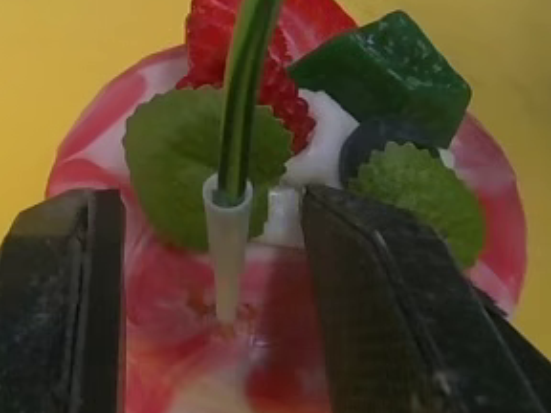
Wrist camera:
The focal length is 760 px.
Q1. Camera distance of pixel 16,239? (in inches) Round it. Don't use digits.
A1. three inches

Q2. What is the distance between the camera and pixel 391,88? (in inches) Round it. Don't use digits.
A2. five inches

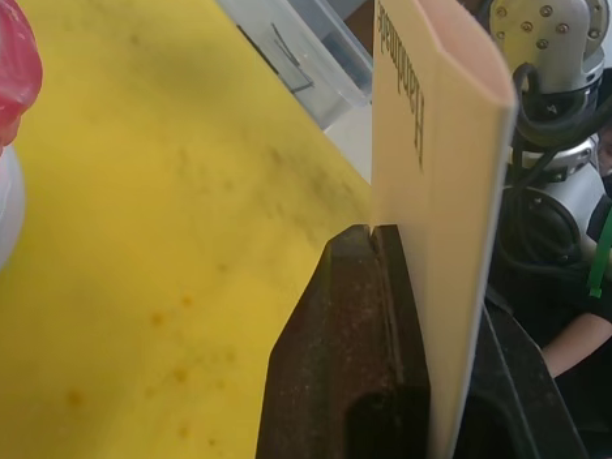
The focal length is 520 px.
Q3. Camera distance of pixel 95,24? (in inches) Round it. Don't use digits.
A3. eleven inches

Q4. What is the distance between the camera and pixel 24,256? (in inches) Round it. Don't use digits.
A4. seven inches

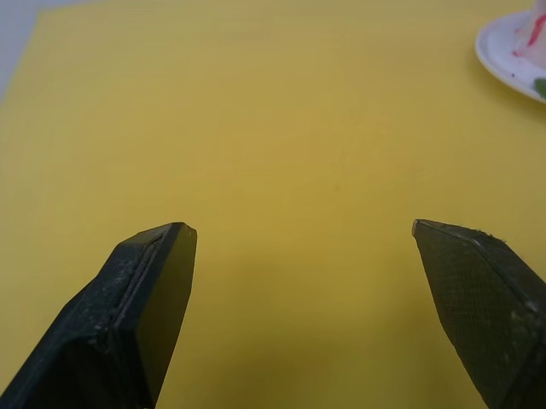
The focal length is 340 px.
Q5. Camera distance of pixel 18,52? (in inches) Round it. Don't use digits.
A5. twelve inches

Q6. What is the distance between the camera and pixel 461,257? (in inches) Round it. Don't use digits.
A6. three inches

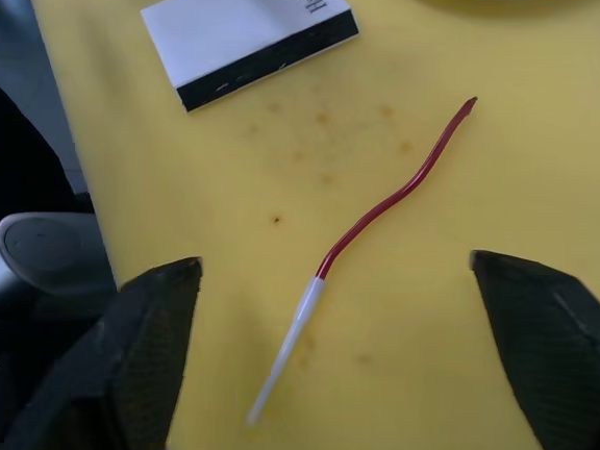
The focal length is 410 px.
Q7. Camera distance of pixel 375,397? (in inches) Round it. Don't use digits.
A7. five inches

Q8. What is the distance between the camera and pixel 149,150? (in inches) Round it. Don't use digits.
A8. seven inches

